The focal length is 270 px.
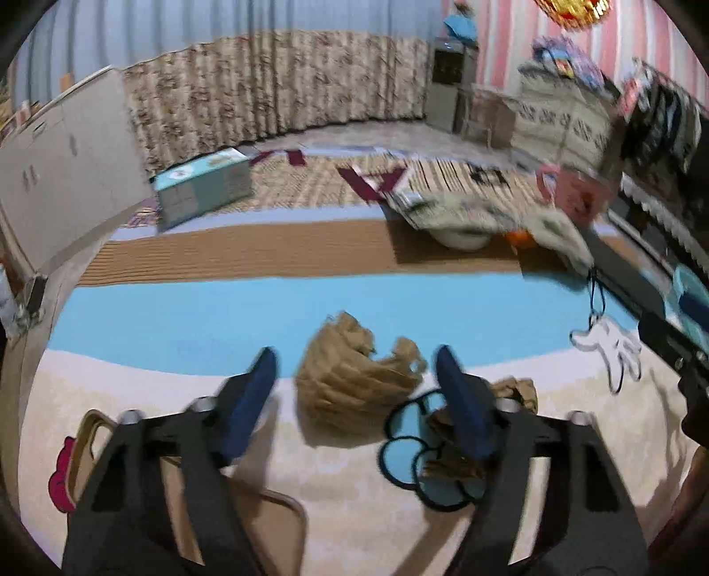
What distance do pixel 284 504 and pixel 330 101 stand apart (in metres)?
2.639

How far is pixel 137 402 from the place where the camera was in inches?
4.51

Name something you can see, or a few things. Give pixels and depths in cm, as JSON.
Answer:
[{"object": "cartoon-printed play mat", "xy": [177, 319], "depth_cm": 16.2}]

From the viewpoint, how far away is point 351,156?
36.9 cm

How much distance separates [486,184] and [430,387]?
0.999 ft

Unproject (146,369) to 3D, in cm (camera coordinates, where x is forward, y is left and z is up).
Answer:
(13.2, 13.4, -5.6)

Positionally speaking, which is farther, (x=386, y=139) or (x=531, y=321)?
(x=386, y=139)

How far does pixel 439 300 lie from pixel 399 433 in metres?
0.095

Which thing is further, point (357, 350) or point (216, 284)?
point (216, 284)

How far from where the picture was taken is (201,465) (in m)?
0.047

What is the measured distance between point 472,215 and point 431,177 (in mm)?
137

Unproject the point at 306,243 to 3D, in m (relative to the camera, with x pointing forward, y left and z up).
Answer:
(0.222, 0.039, 0.032)

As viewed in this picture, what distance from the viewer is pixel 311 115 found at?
208.3 cm

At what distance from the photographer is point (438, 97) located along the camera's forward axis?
7.377ft

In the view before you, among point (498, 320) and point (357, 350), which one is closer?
point (357, 350)

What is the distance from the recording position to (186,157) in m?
1.672

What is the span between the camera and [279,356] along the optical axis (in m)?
0.149

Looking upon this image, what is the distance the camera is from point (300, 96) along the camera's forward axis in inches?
74.61
